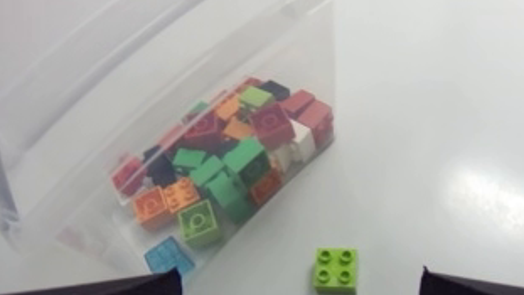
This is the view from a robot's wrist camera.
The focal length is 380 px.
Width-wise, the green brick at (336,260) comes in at 3.1 cm.
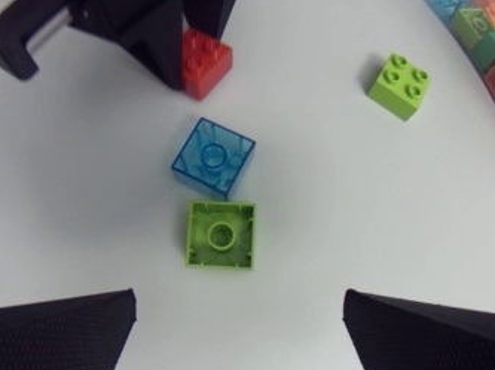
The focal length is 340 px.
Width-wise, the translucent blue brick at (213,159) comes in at 3.2 cm.
